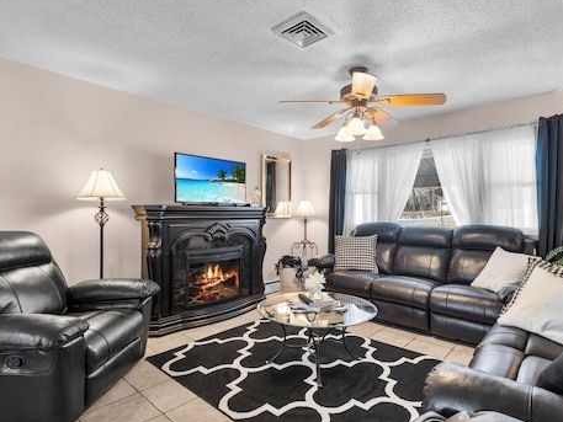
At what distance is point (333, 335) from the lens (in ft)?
9.89

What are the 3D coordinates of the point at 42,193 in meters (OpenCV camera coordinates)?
(-2.08, -0.15, 3.03)

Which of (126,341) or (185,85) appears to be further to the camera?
(185,85)

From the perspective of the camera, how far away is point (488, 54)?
8.08 ft

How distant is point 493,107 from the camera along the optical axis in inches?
141

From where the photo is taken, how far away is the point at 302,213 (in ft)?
16.2

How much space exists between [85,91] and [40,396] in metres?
2.68

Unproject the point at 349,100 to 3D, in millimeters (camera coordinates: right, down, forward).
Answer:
(576, -915, 2663)

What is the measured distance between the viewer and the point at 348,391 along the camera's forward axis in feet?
6.87

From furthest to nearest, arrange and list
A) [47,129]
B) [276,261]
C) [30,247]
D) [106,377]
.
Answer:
1. [276,261]
2. [47,129]
3. [30,247]
4. [106,377]

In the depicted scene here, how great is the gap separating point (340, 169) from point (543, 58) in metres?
2.75

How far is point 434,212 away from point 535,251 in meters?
1.30

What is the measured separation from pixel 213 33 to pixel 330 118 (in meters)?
1.25

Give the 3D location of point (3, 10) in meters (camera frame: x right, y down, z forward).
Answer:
(-1.72, -1.25, 2.19)

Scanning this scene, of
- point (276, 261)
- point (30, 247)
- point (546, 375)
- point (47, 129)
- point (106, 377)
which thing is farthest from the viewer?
point (276, 261)

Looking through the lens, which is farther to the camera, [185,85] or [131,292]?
[185,85]

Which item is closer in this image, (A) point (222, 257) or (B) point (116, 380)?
(B) point (116, 380)

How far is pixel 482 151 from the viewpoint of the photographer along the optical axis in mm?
3616

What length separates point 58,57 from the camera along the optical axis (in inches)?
110

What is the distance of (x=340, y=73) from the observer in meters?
2.86

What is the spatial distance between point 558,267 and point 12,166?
4.28 meters

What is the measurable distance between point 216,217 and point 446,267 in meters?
2.64

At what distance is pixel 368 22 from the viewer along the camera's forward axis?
2084 millimetres
